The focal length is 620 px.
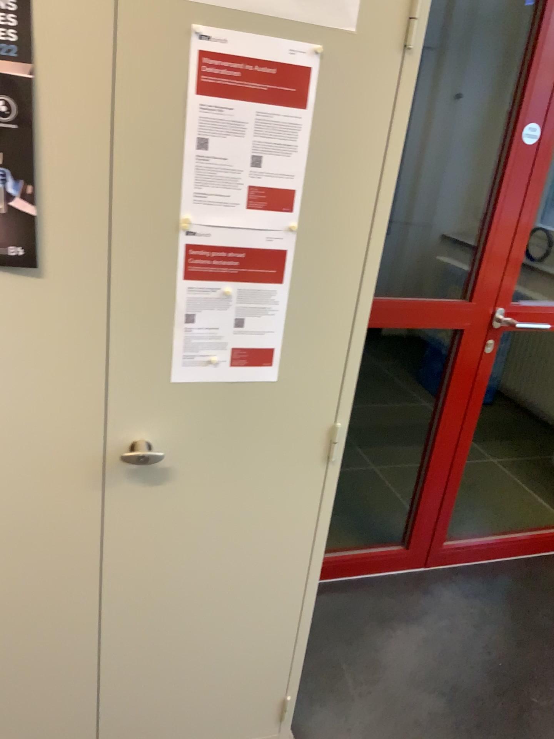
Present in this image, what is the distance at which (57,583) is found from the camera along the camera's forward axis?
126 centimetres

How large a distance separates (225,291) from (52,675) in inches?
36.7

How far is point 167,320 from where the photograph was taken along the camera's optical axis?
1107 millimetres

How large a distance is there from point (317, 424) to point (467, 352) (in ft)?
3.28

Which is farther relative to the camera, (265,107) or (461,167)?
(461,167)

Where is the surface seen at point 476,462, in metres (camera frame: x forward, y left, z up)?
(3.38, -1.09, -0.55)

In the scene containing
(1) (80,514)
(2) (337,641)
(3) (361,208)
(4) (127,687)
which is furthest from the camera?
(2) (337,641)

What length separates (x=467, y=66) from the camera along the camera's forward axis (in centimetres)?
453

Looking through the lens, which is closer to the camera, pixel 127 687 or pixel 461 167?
pixel 127 687

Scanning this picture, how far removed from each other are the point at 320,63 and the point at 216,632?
4.00ft

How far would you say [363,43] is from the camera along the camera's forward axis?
3.33 feet

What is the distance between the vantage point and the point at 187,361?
1.15m

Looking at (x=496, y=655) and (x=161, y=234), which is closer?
(x=161, y=234)

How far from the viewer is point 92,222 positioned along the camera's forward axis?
100 cm

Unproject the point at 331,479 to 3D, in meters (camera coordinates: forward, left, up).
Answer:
(1.35, -0.12, -0.26)

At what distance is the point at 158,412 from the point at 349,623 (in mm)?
1327

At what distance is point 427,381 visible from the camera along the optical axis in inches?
170

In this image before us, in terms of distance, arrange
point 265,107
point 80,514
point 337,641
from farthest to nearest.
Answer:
point 337,641 → point 80,514 → point 265,107

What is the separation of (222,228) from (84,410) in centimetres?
41

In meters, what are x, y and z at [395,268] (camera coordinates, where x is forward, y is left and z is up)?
(4.65, -0.90, 0.70)

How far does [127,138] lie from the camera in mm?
970

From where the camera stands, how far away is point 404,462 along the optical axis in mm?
3203

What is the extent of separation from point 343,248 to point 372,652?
146 centimetres
